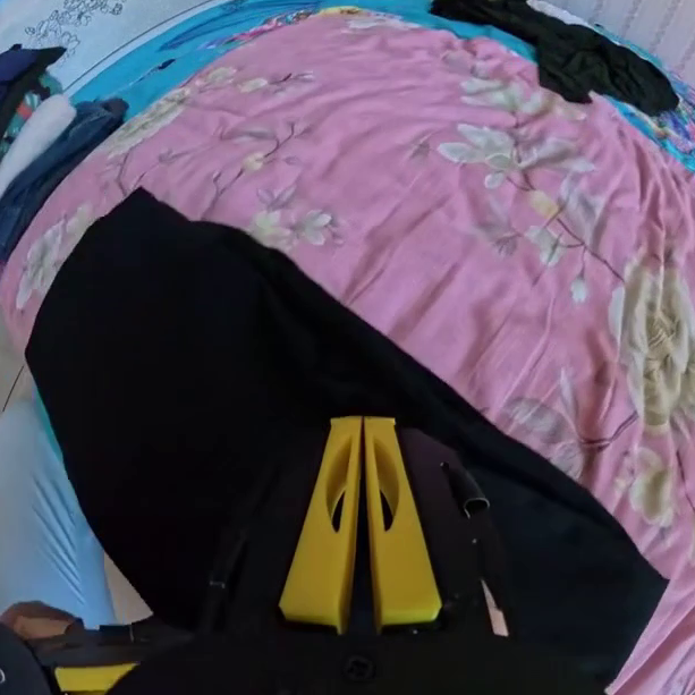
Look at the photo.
Say the depth of the spot at pixel (575, 278). Measure in cm. Answer: 22.5 cm
Compute the depth difference, the spot at pixel (330, 183) minus the spot at pixel (465, 367). Measure in cm. Answer: 5.6 cm
Determine the additional camera distance of the spot at pixel (578, 185) over the spot at pixel (627, 321). Measure in cm. Answer: 5.1 cm
The spot at pixel (272, 237) is how far from the camera? Measure in cm. Answer: 23.8 cm
What is the distance between the camera and the spot at pixel (410, 198)? Measure in cm. Answer: 24.9 cm
